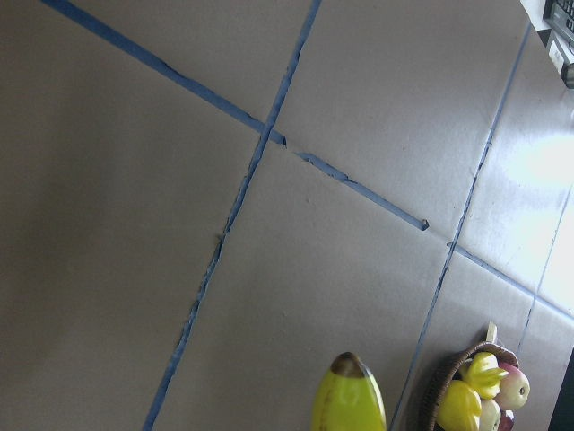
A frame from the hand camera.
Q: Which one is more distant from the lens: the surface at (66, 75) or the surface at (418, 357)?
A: the surface at (418, 357)
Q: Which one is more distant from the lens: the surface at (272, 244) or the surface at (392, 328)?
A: the surface at (392, 328)
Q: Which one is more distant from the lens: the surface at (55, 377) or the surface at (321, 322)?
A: the surface at (321, 322)
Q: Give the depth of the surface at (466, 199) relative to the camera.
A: 25.6 inches
